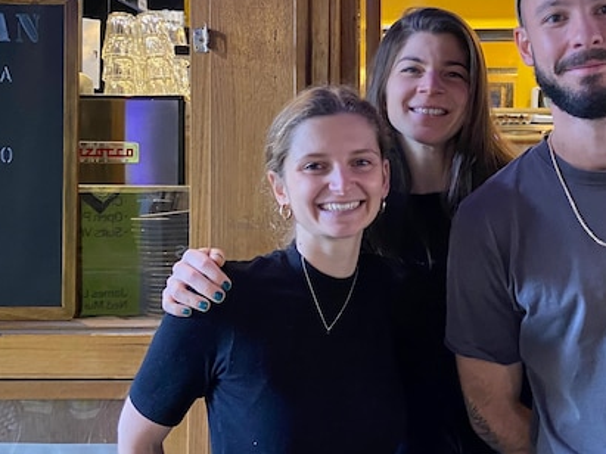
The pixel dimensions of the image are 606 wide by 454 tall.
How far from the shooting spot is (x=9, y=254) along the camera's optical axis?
168 cm

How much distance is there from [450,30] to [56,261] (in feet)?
2.62

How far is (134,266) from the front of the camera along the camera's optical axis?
170cm

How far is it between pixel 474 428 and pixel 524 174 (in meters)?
0.37

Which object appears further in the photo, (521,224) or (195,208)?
(195,208)

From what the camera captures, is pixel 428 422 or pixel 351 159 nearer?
pixel 351 159

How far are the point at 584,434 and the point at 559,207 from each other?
29cm

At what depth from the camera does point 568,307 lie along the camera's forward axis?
110 centimetres

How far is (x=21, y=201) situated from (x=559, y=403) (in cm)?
103

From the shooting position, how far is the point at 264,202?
1.56 metres

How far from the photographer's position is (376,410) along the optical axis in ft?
3.69

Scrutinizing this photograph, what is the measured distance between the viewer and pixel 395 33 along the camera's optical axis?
149 cm

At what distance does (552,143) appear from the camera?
120 cm

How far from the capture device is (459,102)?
1446mm

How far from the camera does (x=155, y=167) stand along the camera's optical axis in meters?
1.72

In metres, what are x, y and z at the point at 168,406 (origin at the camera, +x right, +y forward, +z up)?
(-0.16, 1.12, -0.22)

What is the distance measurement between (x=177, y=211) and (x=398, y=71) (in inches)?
19.6

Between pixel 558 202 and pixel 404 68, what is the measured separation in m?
0.42

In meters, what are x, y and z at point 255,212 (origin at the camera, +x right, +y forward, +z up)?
(-0.08, 1.57, 0.02)

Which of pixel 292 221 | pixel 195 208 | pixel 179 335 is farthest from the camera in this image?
pixel 195 208

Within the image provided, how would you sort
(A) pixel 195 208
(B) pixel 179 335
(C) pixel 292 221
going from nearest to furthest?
(B) pixel 179 335, (C) pixel 292 221, (A) pixel 195 208

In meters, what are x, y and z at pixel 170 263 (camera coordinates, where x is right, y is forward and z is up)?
(-0.24, 1.70, -0.07)
